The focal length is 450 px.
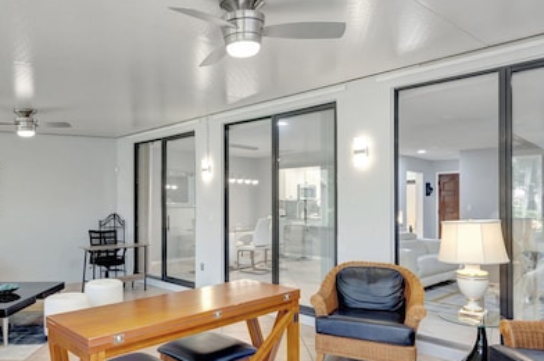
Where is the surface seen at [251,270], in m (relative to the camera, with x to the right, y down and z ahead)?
(-0.29, 1.19, 5.96)

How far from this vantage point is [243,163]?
19.7 ft

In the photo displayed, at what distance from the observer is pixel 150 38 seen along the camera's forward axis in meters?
3.05

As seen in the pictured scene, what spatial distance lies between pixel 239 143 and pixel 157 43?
2950mm

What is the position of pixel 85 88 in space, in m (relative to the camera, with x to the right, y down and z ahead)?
(-1.91, -0.94, 4.34)

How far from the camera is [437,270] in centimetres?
602

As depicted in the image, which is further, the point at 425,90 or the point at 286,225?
the point at 286,225

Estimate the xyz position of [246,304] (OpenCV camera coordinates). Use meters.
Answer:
(-0.13, 0.60, 2.16)

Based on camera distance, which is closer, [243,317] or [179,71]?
[243,317]

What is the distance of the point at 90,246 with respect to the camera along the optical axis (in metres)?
6.85

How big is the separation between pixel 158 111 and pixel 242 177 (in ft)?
4.61

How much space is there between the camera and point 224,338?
94.8 inches

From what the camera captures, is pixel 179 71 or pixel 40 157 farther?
pixel 40 157

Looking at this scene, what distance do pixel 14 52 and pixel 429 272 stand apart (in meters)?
5.19

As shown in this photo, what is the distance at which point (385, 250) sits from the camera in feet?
14.2

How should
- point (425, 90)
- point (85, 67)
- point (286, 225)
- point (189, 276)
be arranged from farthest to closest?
point (189, 276) → point (286, 225) → point (425, 90) → point (85, 67)

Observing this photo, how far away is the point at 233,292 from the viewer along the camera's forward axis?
2.38 m

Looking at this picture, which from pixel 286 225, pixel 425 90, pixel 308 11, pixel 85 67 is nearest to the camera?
pixel 308 11

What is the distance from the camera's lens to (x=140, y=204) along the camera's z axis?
25.0 ft

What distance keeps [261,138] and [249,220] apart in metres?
1.12

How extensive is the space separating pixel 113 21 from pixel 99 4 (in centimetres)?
25

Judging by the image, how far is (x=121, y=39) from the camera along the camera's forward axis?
305 cm

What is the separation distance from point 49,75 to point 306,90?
8.56 feet
